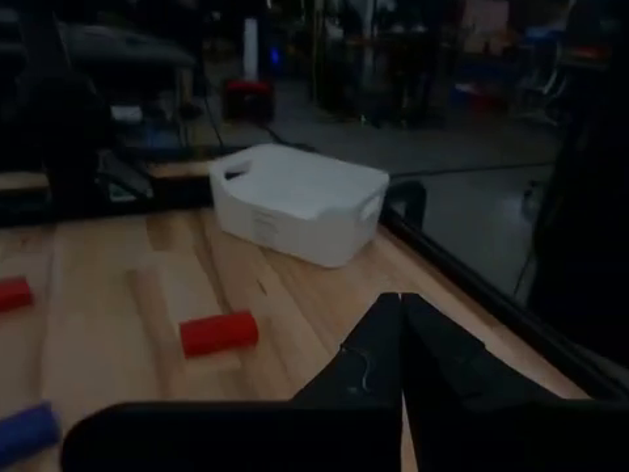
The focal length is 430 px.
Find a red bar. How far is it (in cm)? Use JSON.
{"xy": [219, 333], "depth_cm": 35.0}
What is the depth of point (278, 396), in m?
0.318
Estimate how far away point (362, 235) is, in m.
0.504
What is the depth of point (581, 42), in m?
2.797
